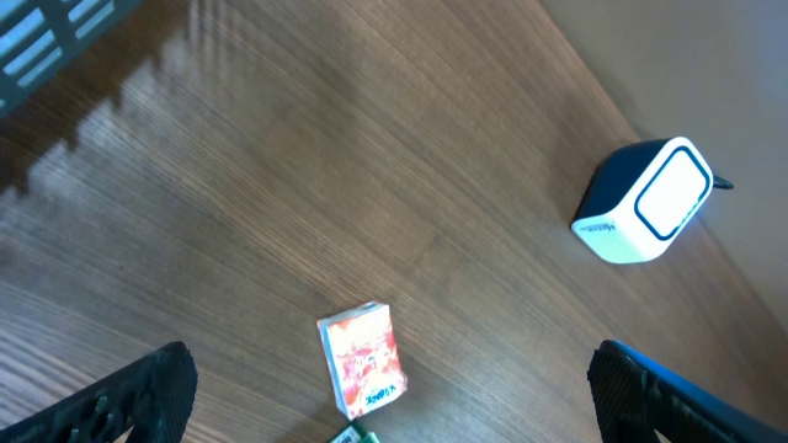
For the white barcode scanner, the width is 5.6 inches.
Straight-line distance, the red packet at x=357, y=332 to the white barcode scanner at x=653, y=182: 12.7 inches.
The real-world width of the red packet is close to 2.0 inches.
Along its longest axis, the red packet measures 2.9 inches.
